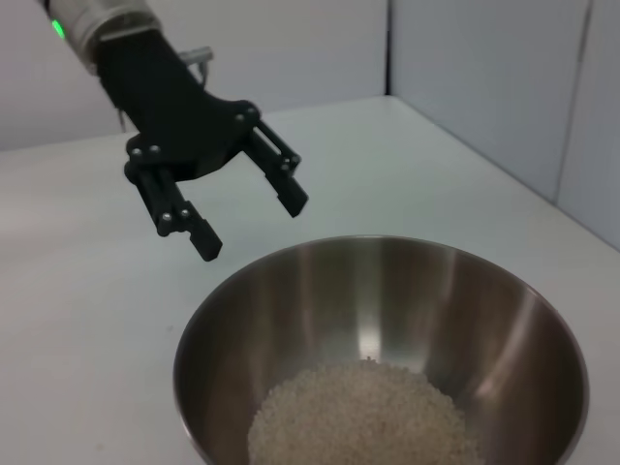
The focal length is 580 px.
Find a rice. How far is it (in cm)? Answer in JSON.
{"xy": [363, 412], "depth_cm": 38.9}
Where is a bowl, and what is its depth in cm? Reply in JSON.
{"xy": [504, 319], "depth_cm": 36.9}
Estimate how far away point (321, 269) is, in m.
0.41
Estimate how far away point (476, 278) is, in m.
0.38
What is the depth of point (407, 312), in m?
0.41
